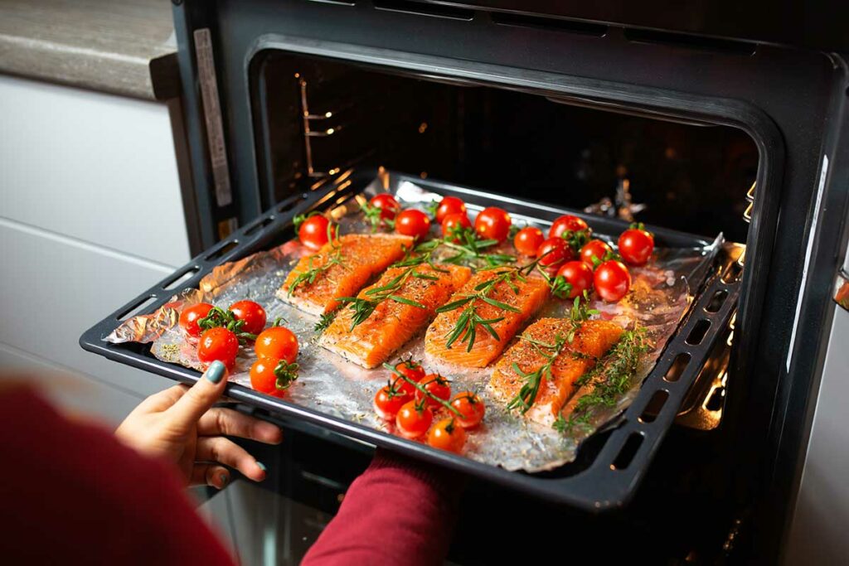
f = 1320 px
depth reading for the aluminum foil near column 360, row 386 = 36.8 in
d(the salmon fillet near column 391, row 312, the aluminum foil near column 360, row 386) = 2.8 in
